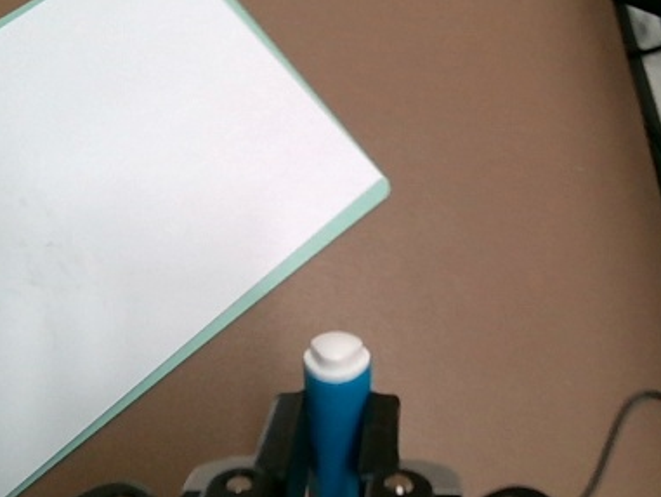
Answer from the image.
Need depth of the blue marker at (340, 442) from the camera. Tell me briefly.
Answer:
15.5cm from the camera.
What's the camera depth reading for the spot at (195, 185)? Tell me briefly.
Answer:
Depth: 38.8cm.
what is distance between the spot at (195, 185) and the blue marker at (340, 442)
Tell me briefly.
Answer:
Roughly 25.9cm.
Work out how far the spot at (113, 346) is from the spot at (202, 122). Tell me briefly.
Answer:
Approximately 13.3cm.
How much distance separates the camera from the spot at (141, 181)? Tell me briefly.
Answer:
Roughly 38.6cm.
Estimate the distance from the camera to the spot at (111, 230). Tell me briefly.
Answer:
Maybe 38.0cm.
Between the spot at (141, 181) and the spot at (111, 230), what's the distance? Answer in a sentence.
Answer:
My estimate is 3.1cm.
